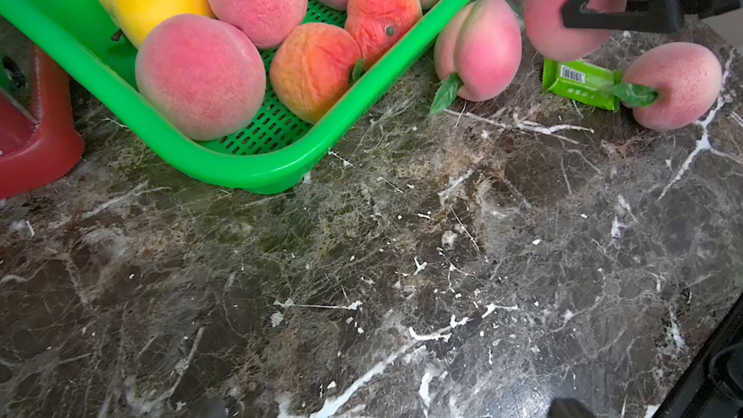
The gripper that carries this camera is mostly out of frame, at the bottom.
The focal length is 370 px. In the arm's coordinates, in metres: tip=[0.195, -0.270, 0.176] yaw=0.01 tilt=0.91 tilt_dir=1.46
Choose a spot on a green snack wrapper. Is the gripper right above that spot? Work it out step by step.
Green snack wrapper: pixel (580, 83)
Going straight down, the gripper lands at: (347, 398)
Offset right in the image ≈ 0.222 m
Offset up in the image ≈ 0.266 m
Image right, in the arm's axes = (cos(yaw), sin(yaw)) = (cos(0.01), sin(0.01)) = (1.000, 0.010)
Image up, in the arm's axes = (-sin(yaw), cos(yaw)) = (-0.010, 1.000)
Move = offset right * image right + offset up * image up = 0.222 * (1.000, 0.010) + 0.266 * (-0.010, 1.000) = (0.219, 0.268) m
Goal = tip + move = (0.195, -0.270) + (0.219, 0.268) = (0.414, -0.002) m
Distance to move = sqrt(0.219^2 + 0.268^2) = 0.346 m
Lined up (within 0.02 m)? 0.346 >= 0.02, so no
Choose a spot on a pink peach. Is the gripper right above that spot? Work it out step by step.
Pink peach: pixel (546, 6)
Going straight down, the gripper lands at: (347, 398)
Offset right in the image ≈ 0.139 m
Offset up in the image ≈ 0.260 m
Image right, in the arm's axes = (cos(yaw), sin(yaw)) = (cos(0.01), sin(0.01)) = (1.000, 0.010)
Image up, in the arm's axes = (-sin(yaw), cos(yaw)) = (-0.010, 1.000)
Move = offset right * image right + offset up * image up = 0.139 * (1.000, 0.010) + 0.260 * (-0.010, 1.000) = (0.136, 0.261) m
Goal = tip + move = (0.195, -0.270) + (0.136, 0.261) = (0.331, -0.009) m
Distance to move = sqrt(0.136^2 + 0.261^2) = 0.294 m
Lined up (within 0.02 m)? 0.294 >= 0.02, so no
